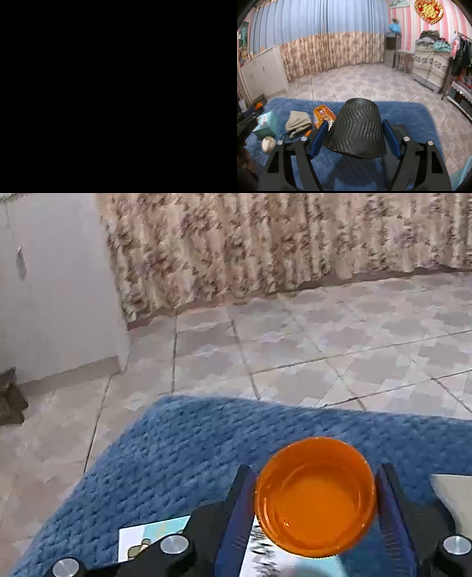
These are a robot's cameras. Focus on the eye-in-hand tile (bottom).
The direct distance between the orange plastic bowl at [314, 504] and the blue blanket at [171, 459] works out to 0.2 m.
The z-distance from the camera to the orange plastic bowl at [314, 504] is 0.1 m.
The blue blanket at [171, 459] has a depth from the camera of 0.3 m.
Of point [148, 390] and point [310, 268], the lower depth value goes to point [148, 390].
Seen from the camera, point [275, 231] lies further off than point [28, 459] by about 0.8 m.
